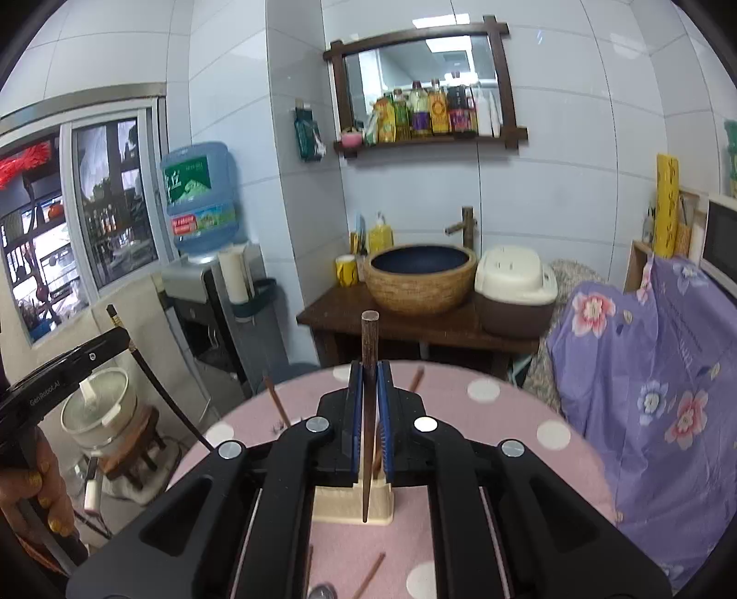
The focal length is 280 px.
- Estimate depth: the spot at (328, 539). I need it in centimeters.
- About 29.5 cm.
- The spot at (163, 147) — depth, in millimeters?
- 805 mm or so.
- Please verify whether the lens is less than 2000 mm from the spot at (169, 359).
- yes
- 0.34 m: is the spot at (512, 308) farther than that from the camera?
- yes
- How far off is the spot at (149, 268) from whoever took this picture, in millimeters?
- That's 877 mm.
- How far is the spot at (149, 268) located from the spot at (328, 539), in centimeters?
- Just about 110.8 cm.
